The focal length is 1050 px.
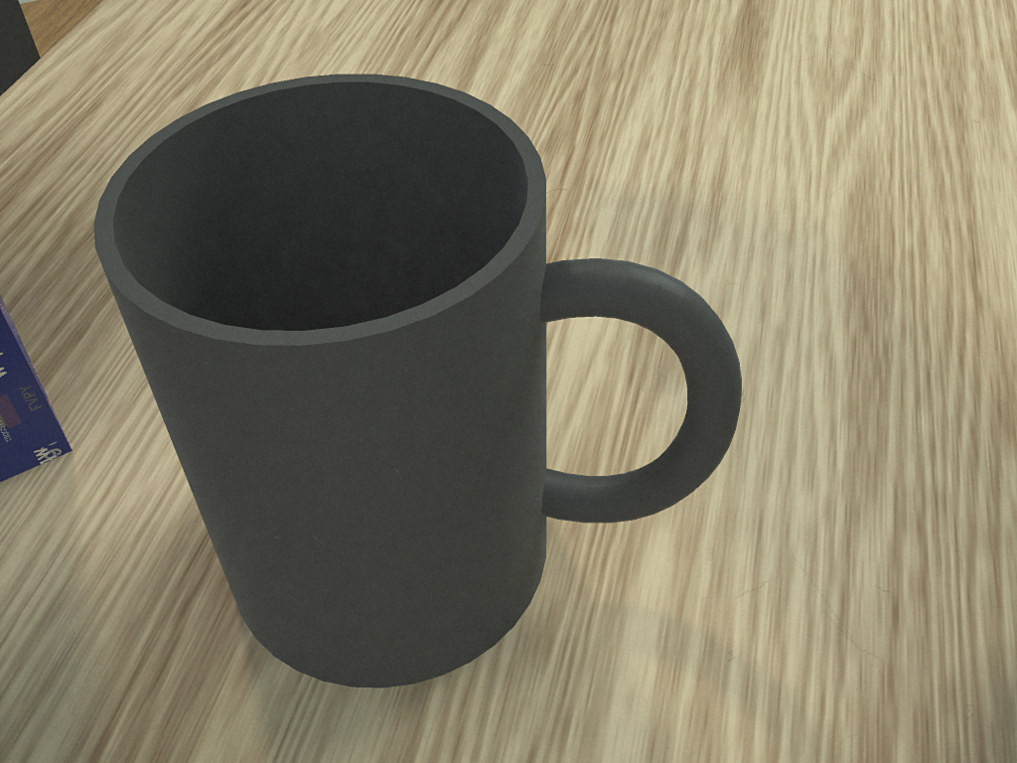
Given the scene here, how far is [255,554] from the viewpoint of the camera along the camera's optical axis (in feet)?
0.63

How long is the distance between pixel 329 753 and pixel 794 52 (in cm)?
30.6

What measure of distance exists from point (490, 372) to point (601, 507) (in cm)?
6.1

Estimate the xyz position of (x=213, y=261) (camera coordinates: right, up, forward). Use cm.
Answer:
(-5.8, 2.4, 20.6)

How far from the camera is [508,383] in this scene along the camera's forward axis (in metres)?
0.17

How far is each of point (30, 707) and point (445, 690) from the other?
0.284ft

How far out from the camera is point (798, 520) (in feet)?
0.81

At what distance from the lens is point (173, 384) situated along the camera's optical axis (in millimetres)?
164

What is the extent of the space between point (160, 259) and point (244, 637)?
87 millimetres

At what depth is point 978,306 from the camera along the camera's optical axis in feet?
0.97

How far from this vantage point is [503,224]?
0.20 m

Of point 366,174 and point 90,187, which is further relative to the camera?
point 90,187

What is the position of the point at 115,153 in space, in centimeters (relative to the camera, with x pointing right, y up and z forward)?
(-13.5, 7.8, 35.9)

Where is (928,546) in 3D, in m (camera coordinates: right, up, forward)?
(0.096, -0.038, 0.240)

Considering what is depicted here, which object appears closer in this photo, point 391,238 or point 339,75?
point 339,75

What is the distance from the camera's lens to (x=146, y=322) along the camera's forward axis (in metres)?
0.15

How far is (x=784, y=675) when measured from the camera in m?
0.22

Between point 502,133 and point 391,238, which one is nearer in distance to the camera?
point 502,133

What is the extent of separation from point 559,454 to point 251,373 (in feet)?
0.40

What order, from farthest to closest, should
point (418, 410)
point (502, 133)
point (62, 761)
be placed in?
1. point (62, 761)
2. point (502, 133)
3. point (418, 410)

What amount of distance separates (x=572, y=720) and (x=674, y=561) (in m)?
0.04

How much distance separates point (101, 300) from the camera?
307 millimetres

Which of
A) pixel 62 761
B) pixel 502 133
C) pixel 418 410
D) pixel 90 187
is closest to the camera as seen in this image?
pixel 418 410
